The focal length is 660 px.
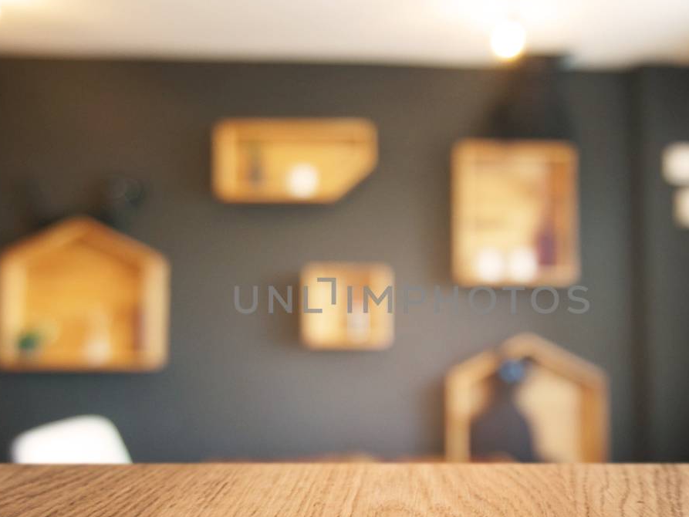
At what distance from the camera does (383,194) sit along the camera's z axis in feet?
11.9

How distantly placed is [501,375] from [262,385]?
1.28 metres

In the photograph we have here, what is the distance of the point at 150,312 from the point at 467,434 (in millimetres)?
1772

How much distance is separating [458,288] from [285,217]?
1.02 meters

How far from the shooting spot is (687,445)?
10.8ft

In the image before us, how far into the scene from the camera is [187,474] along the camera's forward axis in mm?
423

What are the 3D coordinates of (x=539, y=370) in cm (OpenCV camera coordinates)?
(107, 61, 347)

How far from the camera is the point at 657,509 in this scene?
0.34m

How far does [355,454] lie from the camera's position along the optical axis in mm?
3339

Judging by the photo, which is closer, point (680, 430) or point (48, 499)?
point (48, 499)

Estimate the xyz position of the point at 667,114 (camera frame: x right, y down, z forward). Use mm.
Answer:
(1759, -783, 3461)

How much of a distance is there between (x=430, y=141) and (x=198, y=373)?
69.9 inches

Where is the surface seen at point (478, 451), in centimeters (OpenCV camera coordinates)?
(73, 104, 343)

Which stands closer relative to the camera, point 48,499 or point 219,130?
point 48,499

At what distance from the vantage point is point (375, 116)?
3.66m

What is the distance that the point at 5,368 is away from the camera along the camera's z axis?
11.8 ft

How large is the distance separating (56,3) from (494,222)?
7.69 ft

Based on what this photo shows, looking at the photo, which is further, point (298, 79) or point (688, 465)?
point (298, 79)

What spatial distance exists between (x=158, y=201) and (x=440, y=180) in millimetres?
1531

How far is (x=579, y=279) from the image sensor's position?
3.53 m

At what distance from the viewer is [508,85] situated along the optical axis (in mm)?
3625
